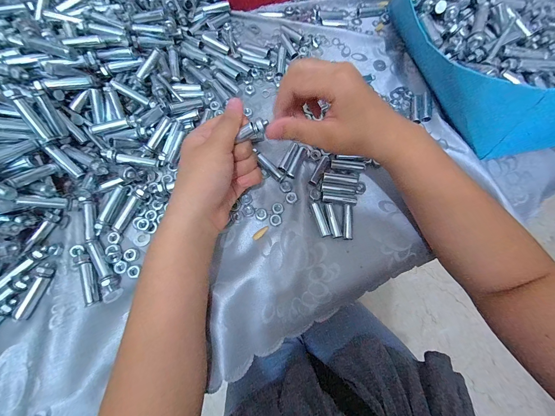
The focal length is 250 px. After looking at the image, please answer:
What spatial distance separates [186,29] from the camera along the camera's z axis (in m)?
0.347

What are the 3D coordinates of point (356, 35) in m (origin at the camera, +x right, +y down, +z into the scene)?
(0.117, -0.255, 0.365)

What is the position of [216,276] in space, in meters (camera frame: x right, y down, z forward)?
(-0.061, 0.068, 0.247)

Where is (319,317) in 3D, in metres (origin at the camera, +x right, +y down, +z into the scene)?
(0.044, 0.116, 0.262)

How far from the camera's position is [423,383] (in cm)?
36.0

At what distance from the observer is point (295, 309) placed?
25.2 cm

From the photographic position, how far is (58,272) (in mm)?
247

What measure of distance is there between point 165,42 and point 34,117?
0.579ft

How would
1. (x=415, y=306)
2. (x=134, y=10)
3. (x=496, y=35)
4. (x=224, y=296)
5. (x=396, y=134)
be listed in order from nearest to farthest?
(x=396, y=134) → (x=224, y=296) → (x=496, y=35) → (x=134, y=10) → (x=415, y=306)

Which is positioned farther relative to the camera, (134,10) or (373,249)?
(134,10)

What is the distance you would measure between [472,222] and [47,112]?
43.1 cm

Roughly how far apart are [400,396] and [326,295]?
0.219 m

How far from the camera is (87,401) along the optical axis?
0.219 metres

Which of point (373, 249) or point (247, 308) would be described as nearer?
point (247, 308)

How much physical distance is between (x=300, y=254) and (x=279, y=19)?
13.43 inches

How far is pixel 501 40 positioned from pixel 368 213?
0.222 metres

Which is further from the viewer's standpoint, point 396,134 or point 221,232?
point 221,232

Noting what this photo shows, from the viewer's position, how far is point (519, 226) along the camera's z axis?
0.245 meters

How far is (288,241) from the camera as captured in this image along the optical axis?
265mm

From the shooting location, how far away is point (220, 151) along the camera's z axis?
0.644 ft

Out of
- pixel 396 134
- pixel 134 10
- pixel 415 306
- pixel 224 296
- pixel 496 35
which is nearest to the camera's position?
pixel 396 134

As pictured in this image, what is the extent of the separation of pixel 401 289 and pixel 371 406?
75.1cm

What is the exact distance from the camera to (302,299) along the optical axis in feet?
0.830
